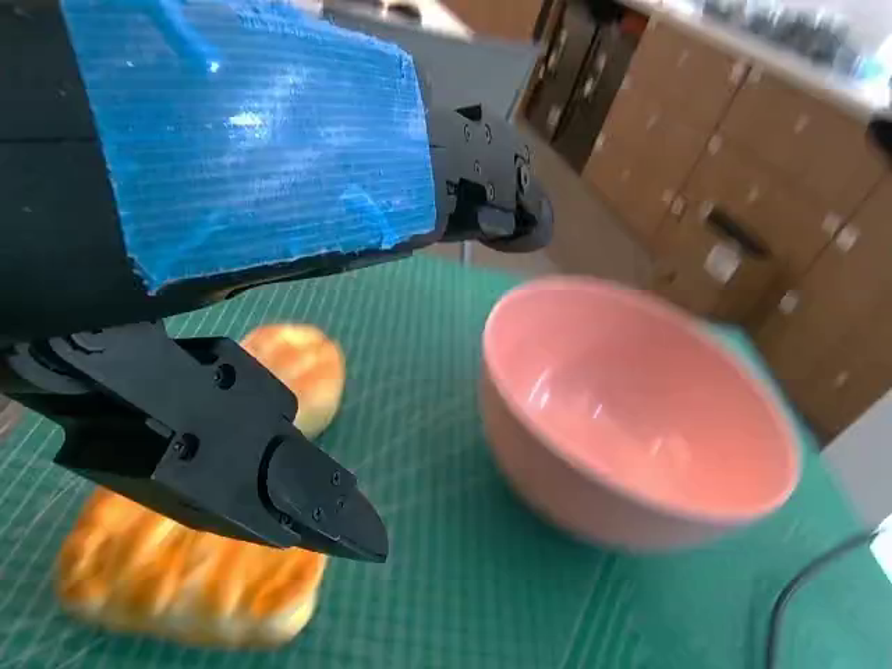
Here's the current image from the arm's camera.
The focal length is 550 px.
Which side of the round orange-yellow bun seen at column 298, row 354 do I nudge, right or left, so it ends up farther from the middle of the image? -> Right.
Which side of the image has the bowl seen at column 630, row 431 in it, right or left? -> Right.
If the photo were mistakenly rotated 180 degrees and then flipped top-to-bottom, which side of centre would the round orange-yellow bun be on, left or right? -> Right.
